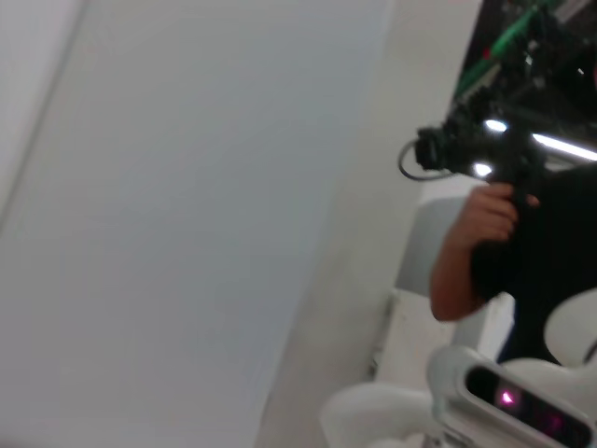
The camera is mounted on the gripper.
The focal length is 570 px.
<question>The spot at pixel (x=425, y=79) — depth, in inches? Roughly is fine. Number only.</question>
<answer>58</answer>
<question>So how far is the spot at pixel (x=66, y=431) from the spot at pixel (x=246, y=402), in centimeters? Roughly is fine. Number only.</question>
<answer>21</answer>
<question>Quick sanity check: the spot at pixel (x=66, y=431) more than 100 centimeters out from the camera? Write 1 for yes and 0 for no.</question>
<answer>0</answer>
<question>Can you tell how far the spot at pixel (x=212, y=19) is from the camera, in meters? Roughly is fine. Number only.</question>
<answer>0.72</answer>
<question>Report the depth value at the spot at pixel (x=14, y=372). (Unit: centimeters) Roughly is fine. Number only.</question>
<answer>68</answer>
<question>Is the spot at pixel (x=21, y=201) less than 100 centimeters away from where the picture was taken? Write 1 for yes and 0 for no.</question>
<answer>1</answer>
